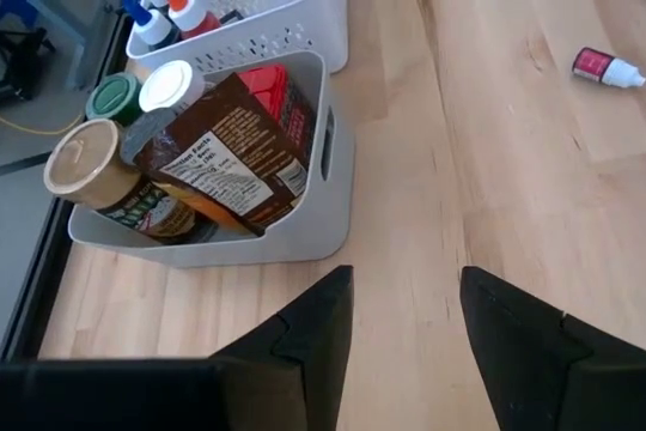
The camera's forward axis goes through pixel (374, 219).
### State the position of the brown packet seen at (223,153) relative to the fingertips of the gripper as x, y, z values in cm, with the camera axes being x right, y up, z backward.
(-10.4, 6.0, -13.2)

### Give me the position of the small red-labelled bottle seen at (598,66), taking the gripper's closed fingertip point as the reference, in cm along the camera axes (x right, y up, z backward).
(15.3, 13.0, -16.9)

